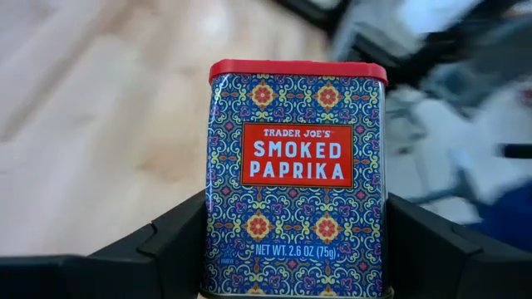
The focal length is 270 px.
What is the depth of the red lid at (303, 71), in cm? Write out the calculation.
Actual size: about 6.0 cm
Edge pixels: (210, 70), (386, 73)
Size in pixels = sqrt((386 - 210)^2 + (73 - 70)^2) = 176 px
Depth = focal length * actual size / size in pixels = 270 * 6.0 / 176 = 9.2 cm
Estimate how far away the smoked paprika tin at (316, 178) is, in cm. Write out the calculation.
Actual size: about 5.6 cm
Edge pixels: (207, 178), (383, 178)
Size in pixels = 383 - 207 = 176 px
Depth = focal length * actual size / size in pixels = 270 * 5.6 / 176 = 8.6 cm
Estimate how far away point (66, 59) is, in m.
0.26
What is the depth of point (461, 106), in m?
1.93
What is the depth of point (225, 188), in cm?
8.5
